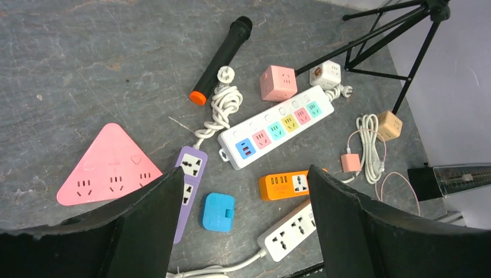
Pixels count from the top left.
Operator: The orange power strip at 284,185 stays where it is. Does the pink socket cube at 277,81 need to move up or down in the image to get there?
Robot: Down
Operator: Is the orange power strip at 284,185 positioned on the left of my jaws?
Robot: No
Operator: How should the gripper move sideways to get away from the pink socket cube at 277,81: to the left or to the right?
Robot: Left
